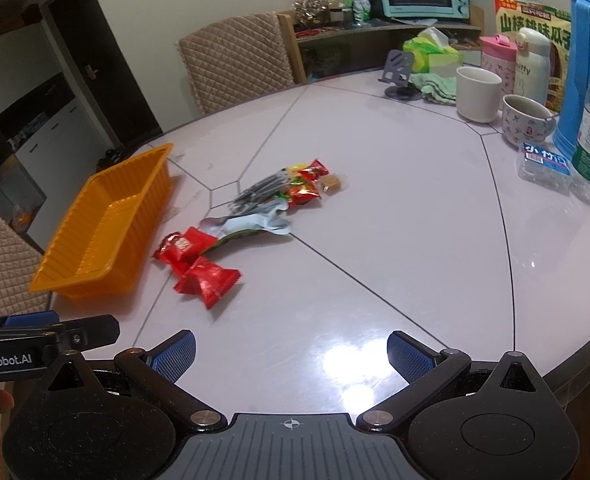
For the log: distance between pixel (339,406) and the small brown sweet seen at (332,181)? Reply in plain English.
roughly 26.0 centimeters
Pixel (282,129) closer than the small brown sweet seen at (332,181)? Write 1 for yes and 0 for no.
0
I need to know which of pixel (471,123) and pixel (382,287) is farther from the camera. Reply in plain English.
Pixel (471,123) lies farther out.
